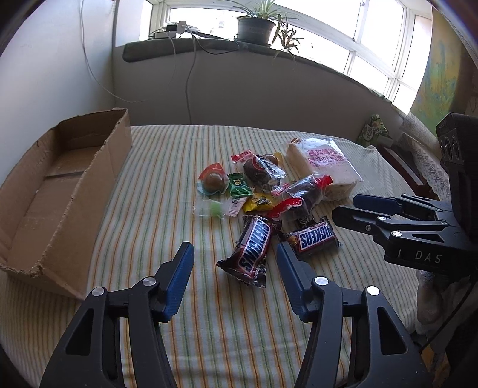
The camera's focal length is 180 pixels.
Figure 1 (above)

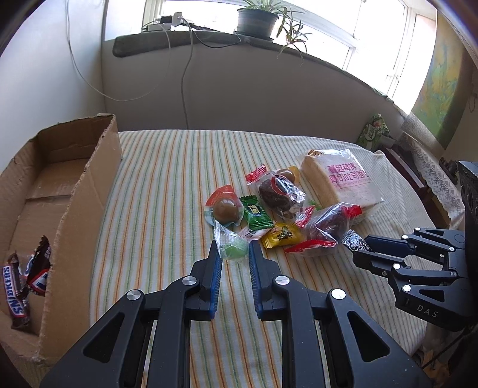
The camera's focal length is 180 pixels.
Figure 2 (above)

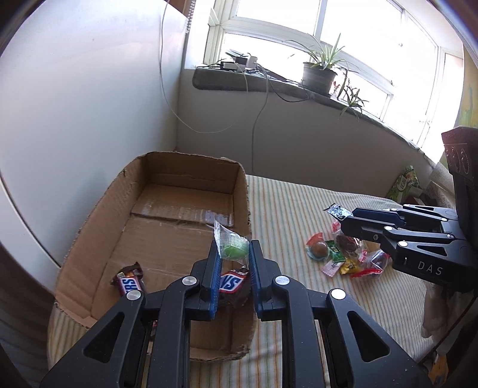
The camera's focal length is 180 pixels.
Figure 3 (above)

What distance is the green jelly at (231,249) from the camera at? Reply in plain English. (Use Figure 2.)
The green jelly at (231,249) lies at roughly 10.9 cm from the camera.
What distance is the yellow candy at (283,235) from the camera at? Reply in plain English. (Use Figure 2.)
By my estimate, the yellow candy at (283,235) is 16.8 cm from the camera.
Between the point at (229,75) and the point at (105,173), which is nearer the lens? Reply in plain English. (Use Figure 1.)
Comparing how far the point at (105,173) and the point at (229,75) are from the camera, the nearer is the point at (105,173).
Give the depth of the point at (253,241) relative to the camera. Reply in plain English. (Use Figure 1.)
In camera coordinates, the point at (253,241) has a depth of 15.3 cm.
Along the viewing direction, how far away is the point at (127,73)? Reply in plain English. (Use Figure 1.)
The distance from the camera to the point at (127,73) is 45.2 cm.
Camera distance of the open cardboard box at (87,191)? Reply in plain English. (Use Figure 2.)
Looking through the camera, the open cardboard box at (87,191) is about 11.2 cm away.
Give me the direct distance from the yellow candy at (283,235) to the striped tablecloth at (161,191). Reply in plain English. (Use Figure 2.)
Measured in 3D, the distance from the yellow candy at (283,235) to the striped tablecloth at (161,191) is 13.4 cm.
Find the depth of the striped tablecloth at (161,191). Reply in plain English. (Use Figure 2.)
The depth of the striped tablecloth at (161,191) is 18.8 cm.
